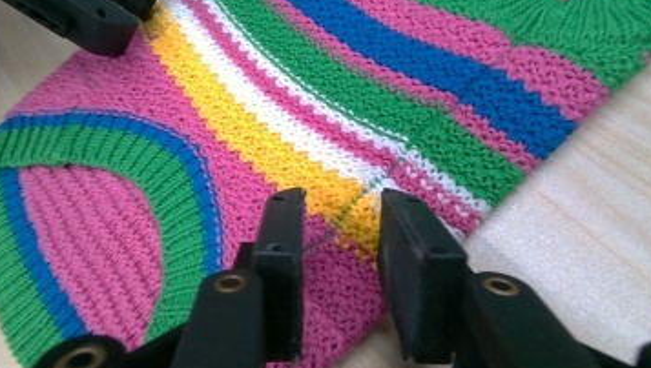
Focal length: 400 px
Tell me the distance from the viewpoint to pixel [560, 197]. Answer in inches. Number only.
4.4
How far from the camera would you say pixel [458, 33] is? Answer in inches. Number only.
5.3
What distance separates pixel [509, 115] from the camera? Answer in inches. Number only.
4.6
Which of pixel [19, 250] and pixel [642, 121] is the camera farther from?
pixel [19, 250]
